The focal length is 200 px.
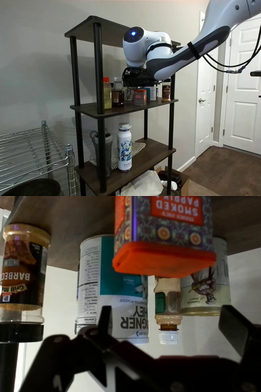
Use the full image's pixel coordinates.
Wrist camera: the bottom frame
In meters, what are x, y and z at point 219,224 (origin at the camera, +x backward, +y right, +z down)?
(-0.236, 0.105, -0.082)

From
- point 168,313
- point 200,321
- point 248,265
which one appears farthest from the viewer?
point 200,321

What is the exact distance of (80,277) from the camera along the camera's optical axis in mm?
275

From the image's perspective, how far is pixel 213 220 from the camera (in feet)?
0.748

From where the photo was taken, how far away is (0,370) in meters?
0.282

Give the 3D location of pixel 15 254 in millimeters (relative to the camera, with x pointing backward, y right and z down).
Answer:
(-229, -132, -45)

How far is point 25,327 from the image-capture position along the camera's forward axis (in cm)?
22.1

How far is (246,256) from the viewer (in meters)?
0.407

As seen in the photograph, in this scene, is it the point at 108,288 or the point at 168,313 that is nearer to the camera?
the point at 108,288

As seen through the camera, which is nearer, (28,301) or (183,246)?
(183,246)

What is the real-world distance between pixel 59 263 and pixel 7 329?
7.41 inches

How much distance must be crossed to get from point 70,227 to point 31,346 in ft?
4.303

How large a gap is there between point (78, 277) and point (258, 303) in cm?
33.9

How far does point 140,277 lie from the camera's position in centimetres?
26.4

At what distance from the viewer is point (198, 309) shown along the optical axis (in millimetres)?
253

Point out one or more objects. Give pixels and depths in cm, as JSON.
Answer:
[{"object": "white protein tub", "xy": [123, 318], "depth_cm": 24.1}, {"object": "tin", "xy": [163, 258], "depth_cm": 12.4}]

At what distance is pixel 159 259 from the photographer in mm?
125
